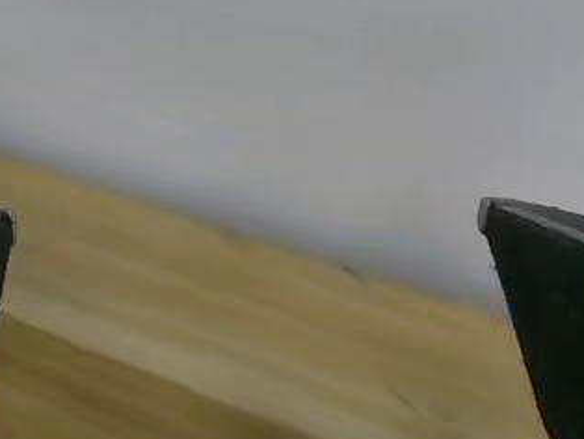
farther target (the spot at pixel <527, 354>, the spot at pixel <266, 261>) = spot at pixel <266, 261>
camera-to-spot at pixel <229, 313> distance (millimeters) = 192
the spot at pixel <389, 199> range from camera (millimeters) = 210
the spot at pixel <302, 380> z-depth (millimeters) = 182
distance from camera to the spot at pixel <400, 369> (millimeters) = 190
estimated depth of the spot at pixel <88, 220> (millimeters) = 207
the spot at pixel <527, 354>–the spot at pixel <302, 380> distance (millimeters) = 98
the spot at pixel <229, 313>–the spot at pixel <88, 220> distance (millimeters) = 51
